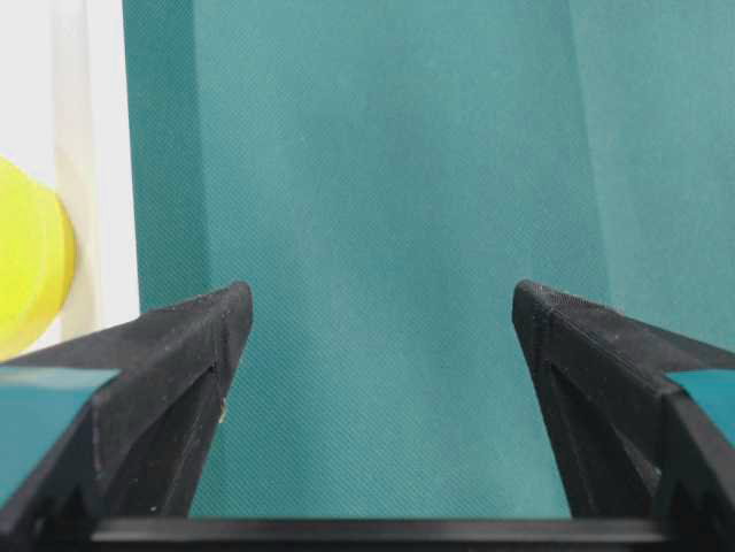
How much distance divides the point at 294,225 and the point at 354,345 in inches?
1.84

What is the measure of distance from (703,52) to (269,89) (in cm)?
15.6

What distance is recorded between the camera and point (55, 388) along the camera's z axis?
0.098 metres

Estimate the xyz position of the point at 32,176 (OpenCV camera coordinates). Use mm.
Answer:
(-116, -34, 263)

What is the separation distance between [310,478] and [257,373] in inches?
1.54

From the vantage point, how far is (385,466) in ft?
0.791

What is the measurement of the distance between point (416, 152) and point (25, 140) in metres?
0.142

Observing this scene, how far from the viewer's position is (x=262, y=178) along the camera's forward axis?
0.850ft

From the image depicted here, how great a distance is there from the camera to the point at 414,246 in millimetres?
253

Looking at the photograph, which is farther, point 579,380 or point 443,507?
point 443,507

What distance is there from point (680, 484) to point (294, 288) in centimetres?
17.6

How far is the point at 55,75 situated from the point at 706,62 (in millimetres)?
236

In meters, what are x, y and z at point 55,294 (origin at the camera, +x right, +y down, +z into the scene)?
(-0.101, 0.008, 0.246)

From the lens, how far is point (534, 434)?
0.240 meters

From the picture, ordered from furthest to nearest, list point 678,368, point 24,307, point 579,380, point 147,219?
point 147,219 → point 24,307 → point 579,380 → point 678,368

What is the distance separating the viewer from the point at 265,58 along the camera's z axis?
0.876ft

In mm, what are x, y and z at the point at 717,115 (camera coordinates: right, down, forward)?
(127, -55, 255)

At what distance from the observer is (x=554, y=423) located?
138 millimetres

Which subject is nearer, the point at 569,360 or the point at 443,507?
the point at 569,360

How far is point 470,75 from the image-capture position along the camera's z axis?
0.861 feet

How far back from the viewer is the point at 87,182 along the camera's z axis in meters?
0.261

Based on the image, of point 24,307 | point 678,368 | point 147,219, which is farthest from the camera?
point 147,219

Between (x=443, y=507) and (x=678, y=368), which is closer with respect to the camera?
(x=678, y=368)
